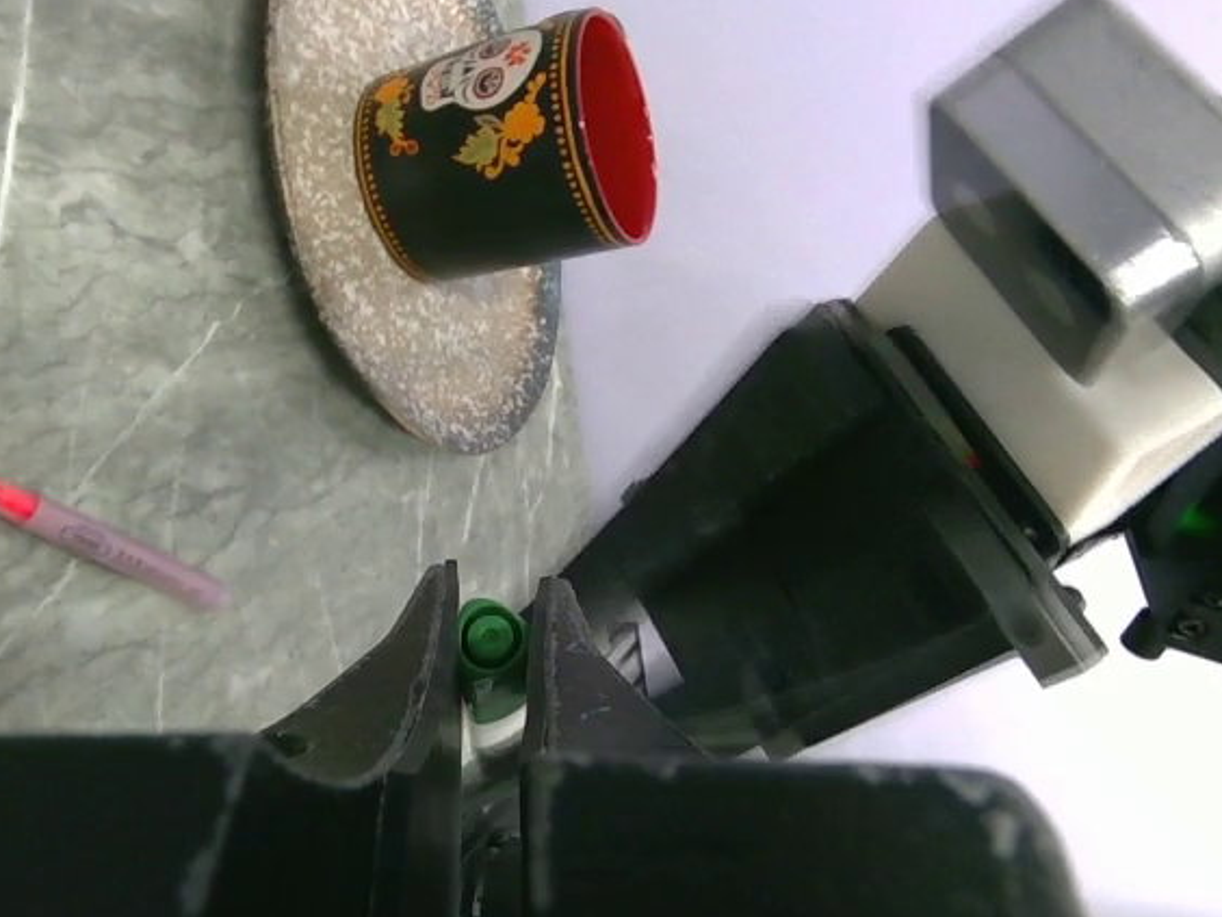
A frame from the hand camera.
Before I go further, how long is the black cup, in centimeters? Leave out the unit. 14.9
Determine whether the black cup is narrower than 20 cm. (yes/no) yes
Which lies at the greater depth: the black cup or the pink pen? black cup
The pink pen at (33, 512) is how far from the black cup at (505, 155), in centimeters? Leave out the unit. 22.8
